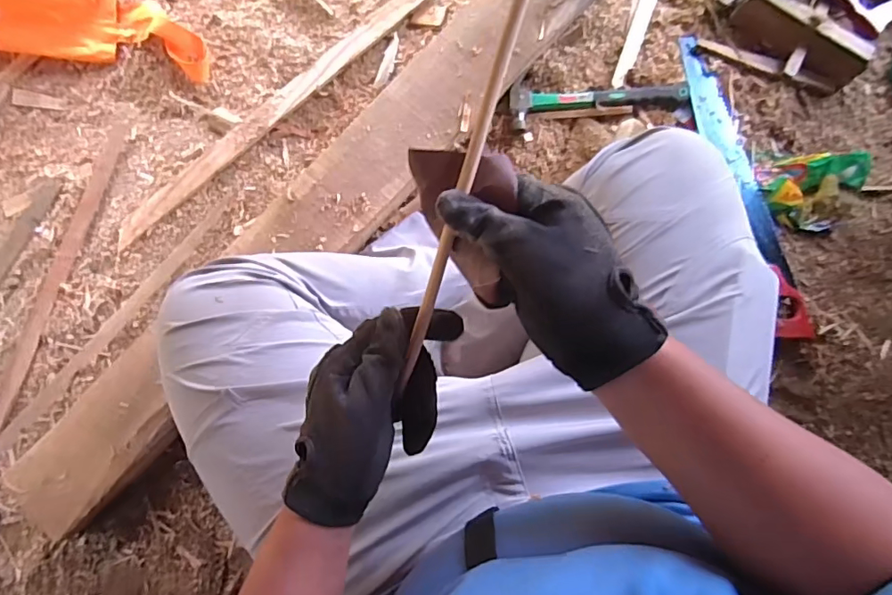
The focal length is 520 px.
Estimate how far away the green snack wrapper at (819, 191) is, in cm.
73.4
